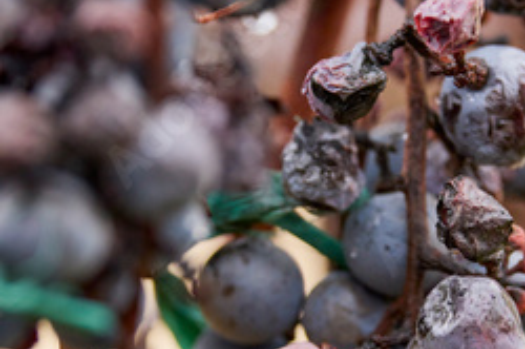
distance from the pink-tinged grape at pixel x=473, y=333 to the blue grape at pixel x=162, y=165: 5 cm
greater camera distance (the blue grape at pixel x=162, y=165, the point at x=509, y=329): the point at x=509, y=329
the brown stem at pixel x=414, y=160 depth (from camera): 21 cm
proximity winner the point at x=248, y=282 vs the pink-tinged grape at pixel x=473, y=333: the pink-tinged grape at pixel x=473, y=333
